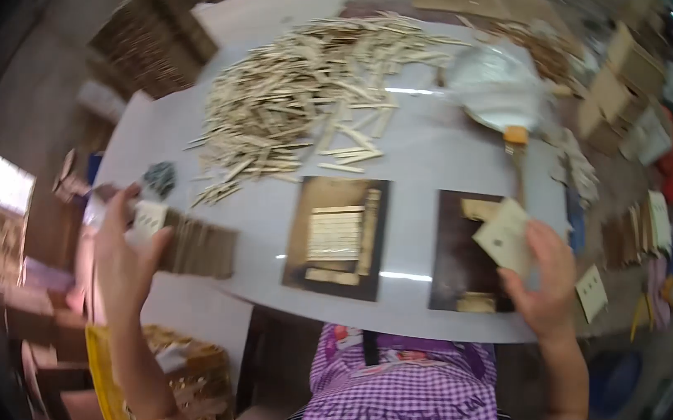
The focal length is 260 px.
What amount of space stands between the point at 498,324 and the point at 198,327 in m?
0.812

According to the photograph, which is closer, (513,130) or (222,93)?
(513,130)

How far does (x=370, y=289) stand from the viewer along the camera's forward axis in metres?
0.376

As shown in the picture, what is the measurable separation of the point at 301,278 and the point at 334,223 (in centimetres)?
10.5

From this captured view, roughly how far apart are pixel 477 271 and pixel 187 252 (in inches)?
16.98

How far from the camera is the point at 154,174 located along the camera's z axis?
0.557 m

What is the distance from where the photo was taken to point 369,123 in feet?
1.506

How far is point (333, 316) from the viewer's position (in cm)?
37.2

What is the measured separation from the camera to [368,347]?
38.4 centimetres

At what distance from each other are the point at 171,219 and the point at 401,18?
2.357 feet

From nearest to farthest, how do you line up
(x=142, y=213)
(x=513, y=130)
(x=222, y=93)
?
(x=142, y=213), (x=513, y=130), (x=222, y=93)

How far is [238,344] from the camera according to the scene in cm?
62.9

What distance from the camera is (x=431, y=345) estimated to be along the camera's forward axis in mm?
383

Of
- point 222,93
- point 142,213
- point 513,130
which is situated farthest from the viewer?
point 222,93

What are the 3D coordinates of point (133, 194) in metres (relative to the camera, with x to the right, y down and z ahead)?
(-0.561, -0.042, 0.536)

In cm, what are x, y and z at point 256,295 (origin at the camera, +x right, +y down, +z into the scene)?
(-13.8, 14.6, 40.7)

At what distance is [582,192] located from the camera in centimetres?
30.9

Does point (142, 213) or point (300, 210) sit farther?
point (300, 210)

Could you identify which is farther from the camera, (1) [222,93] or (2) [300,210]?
(1) [222,93]

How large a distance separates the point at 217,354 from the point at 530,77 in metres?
1.026

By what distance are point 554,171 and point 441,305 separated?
0.337m

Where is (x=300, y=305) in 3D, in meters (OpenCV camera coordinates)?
(-0.059, 0.153, 0.387)

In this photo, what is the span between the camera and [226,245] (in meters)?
0.414
